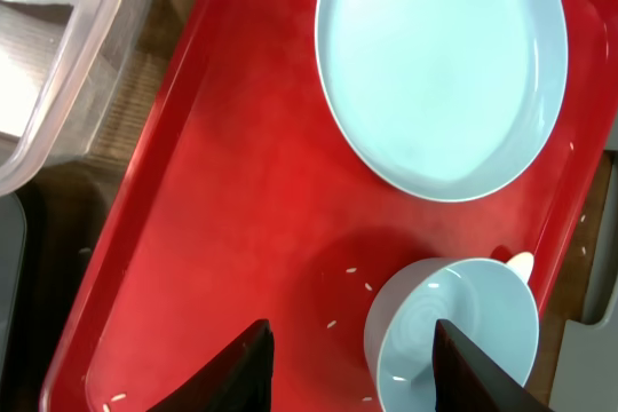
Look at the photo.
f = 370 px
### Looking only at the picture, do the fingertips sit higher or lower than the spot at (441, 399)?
Higher.

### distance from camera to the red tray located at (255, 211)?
212mm.

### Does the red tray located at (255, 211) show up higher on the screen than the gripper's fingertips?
Yes.

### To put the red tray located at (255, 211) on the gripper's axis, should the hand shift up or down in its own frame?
Down.

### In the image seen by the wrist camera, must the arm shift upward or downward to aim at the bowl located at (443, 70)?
Up.

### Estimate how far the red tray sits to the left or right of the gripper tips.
Left by 57mm.

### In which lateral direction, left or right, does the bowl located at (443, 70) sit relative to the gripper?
Right.

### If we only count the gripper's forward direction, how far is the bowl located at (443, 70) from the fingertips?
190mm.

